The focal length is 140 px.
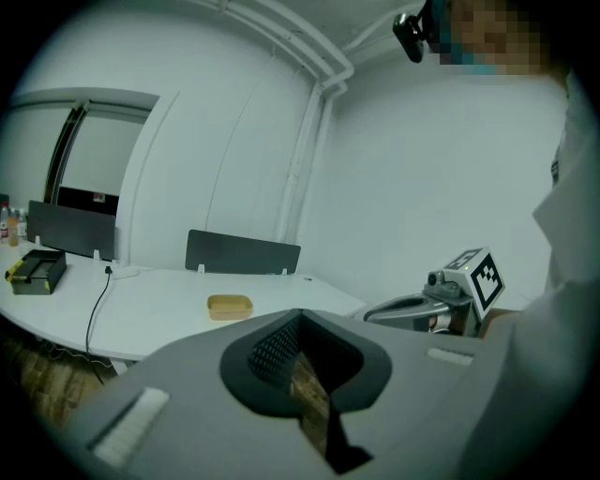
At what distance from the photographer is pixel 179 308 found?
38.4cm

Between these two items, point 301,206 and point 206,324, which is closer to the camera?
point 206,324

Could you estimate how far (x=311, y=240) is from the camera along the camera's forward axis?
1.287 metres

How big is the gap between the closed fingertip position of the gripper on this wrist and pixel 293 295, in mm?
729

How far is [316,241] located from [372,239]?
0.502 m

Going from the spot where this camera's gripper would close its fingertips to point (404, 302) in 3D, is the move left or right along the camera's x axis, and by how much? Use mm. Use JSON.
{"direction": "right", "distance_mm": 148}

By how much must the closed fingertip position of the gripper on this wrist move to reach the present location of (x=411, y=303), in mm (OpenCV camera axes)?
(156, 41, 57)

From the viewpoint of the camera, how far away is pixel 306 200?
1.184 meters

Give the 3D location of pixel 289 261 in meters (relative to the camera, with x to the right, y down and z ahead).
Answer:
(-0.084, 0.170, 1.088)

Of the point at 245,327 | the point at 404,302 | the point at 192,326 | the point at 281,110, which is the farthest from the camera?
the point at 281,110

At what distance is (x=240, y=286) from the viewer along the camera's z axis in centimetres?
71.7

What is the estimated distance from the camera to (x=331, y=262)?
1148 mm

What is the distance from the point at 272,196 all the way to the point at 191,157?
2.008ft

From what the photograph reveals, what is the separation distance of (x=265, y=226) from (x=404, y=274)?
40.39 inches

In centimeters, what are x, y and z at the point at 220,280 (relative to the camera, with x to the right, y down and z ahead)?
(-43.9, 23.0, 70.9)

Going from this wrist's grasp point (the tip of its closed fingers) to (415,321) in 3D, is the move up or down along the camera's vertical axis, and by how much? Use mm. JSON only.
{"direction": "down", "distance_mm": 41}

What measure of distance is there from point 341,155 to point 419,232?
0.957 m

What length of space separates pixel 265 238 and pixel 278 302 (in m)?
0.549

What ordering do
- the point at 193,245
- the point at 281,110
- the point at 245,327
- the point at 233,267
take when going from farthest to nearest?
1. the point at 281,110
2. the point at 233,267
3. the point at 193,245
4. the point at 245,327

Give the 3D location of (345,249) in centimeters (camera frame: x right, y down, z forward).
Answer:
(35.7, 8.3, 108.3)

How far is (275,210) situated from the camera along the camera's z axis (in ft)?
3.586

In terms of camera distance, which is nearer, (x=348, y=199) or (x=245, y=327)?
(x=245, y=327)

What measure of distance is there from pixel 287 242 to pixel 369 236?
0.656 m

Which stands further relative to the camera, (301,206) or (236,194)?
(301,206)

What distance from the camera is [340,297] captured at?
898 millimetres

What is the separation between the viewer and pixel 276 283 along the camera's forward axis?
0.890 meters

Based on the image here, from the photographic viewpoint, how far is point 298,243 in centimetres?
117.6
